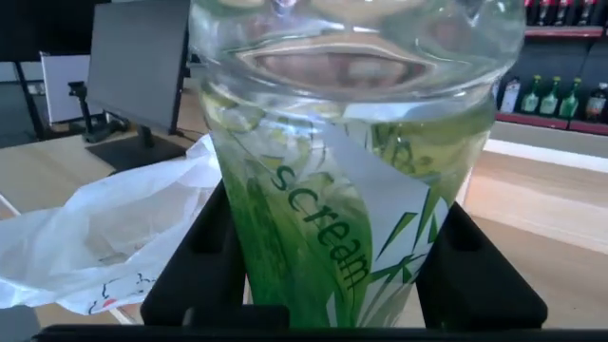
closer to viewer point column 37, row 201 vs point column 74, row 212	Point column 74, row 212.
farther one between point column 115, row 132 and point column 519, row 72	Point column 519, row 72.
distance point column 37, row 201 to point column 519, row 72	2.327 metres.
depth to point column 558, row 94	1.627 metres.
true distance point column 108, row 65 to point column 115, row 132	0.284 metres.
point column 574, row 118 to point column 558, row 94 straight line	0.149 metres.
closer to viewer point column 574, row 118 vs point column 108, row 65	Point column 108, row 65.
